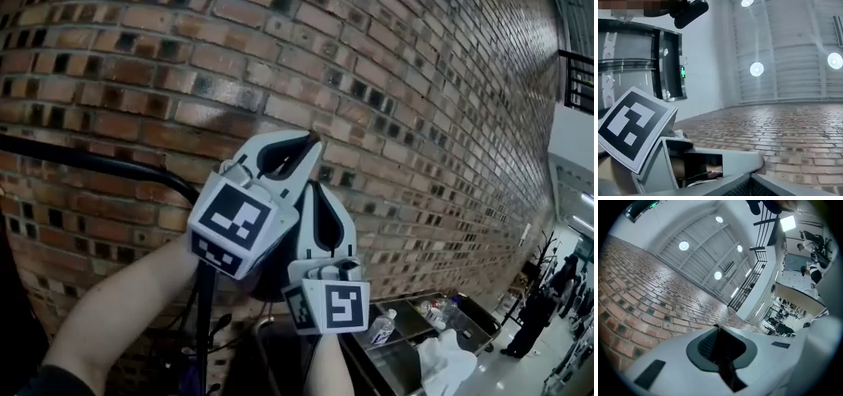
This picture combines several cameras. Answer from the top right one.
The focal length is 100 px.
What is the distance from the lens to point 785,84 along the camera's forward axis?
3627mm

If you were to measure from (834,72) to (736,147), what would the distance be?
4650 millimetres

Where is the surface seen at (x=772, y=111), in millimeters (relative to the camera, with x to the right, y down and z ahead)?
(1005, 242, 1776)

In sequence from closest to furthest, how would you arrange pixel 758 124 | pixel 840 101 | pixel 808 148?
pixel 808 148, pixel 758 124, pixel 840 101

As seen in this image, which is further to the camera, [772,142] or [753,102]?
[753,102]

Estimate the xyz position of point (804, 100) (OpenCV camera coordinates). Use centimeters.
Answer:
(309.1, -3.5, 297.7)

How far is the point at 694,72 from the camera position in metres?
3.462

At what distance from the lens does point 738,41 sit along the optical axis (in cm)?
476.1

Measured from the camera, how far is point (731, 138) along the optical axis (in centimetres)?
85.7

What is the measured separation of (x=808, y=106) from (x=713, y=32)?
14.984 ft

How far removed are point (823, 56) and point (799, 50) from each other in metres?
1.009

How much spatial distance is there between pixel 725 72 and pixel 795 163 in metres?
4.554

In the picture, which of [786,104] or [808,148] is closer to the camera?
[808,148]

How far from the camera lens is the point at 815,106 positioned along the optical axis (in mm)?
1596

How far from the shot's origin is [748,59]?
14.821ft

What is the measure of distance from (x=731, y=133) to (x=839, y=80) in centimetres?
456.3

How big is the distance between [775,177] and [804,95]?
4.199m

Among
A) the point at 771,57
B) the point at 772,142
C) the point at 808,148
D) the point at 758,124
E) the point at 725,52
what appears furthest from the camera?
the point at 725,52

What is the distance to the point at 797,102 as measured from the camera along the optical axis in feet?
9.056

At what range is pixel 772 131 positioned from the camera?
81.3cm

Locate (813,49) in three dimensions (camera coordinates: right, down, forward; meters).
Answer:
(3.404, -2.210, 2.886)

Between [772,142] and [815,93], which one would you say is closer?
[772,142]

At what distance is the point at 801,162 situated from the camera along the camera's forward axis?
12.56 inches
